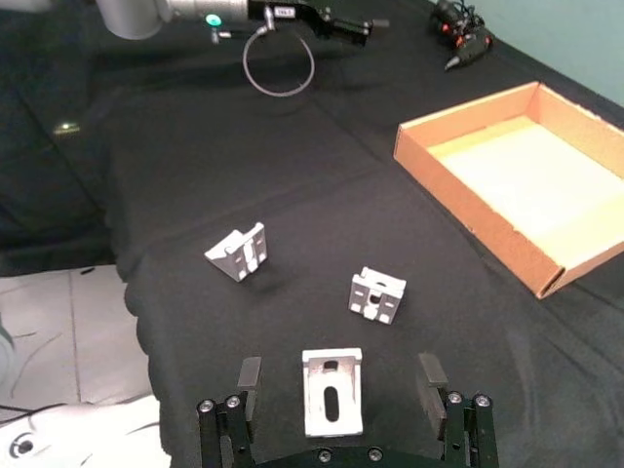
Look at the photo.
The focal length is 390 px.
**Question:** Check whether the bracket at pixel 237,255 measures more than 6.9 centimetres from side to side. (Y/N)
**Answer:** N

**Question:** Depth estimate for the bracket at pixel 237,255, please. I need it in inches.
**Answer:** About 11.1 inches.

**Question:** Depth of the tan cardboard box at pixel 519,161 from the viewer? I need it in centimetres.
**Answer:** The camera is 41.2 centimetres from the tan cardboard box at pixel 519,161.

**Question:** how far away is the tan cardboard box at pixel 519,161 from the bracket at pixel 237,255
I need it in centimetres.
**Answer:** Close to 32.2 centimetres.

